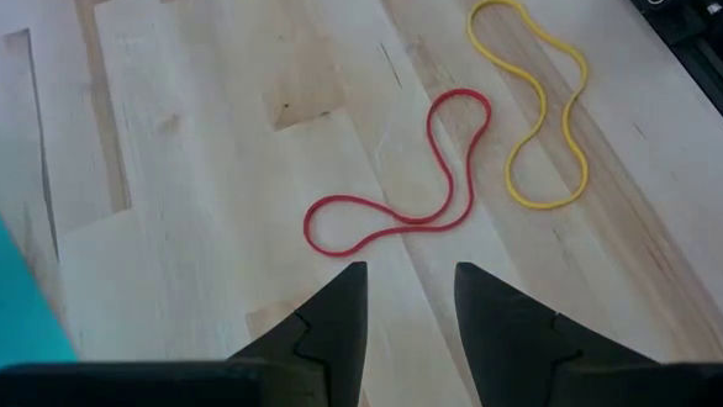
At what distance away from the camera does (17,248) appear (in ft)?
0.726

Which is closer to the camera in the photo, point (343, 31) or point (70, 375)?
point (70, 375)

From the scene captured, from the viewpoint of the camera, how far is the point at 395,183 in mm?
213

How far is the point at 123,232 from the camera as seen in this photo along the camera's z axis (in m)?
0.219

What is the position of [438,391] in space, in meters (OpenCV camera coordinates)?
(0.035, 0.086, 0.178)

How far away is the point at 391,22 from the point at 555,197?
144 mm

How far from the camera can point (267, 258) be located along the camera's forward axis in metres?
0.207

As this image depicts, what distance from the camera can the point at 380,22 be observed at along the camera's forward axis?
24.9cm

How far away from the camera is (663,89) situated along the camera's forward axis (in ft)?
0.709

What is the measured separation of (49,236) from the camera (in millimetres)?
222

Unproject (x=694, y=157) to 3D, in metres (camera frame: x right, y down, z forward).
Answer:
(0.175, -0.024, 0.202)

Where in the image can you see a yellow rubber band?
[543,106]

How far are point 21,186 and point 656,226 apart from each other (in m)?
0.346

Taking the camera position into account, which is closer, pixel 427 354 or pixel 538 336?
pixel 538 336

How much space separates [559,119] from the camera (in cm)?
21.6

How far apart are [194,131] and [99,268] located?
8.9cm

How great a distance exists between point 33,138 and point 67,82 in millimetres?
41

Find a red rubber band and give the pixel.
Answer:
[413,221]

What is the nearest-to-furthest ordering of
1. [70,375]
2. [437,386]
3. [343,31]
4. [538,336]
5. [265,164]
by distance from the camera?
[70,375] → [538,336] → [437,386] → [265,164] → [343,31]
